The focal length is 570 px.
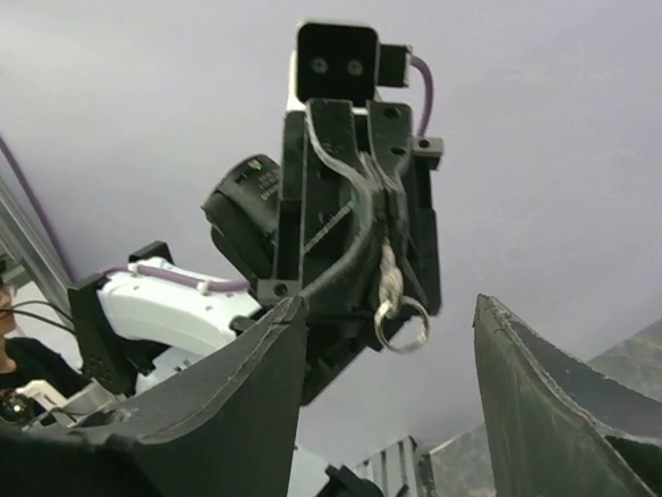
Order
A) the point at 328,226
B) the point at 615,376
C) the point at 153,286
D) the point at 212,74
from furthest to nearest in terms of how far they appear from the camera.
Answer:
the point at 212,74 > the point at 615,376 > the point at 153,286 > the point at 328,226

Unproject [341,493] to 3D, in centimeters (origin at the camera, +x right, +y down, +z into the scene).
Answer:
(1.1, 21.9, 51.3)

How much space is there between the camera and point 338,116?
0.857 feet

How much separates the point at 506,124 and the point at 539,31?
0.131 metres

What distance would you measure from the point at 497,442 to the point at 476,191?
0.699 m

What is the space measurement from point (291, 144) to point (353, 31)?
72 mm

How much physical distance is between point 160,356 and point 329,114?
0.351 meters

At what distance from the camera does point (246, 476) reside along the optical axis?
9.0cm

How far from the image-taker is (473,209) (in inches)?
30.76

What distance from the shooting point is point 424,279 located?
9.82 inches

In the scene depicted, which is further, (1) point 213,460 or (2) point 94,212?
(2) point 94,212

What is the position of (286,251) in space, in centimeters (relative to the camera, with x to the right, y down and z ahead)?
(-1.9, 0.1, 26.5)

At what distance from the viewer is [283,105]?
2.545 feet

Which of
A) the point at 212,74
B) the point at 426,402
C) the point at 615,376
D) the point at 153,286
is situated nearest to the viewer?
the point at 153,286

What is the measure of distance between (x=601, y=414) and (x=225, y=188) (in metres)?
0.302

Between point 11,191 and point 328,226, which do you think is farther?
point 11,191

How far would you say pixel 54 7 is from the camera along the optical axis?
777 millimetres

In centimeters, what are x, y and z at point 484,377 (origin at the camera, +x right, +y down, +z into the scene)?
(3.4, 2.9, 12.4)

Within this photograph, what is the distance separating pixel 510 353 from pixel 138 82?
0.780 meters

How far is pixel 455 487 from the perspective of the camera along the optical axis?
2.188 ft

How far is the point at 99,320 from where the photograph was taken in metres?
0.521

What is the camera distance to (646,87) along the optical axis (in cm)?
73.6
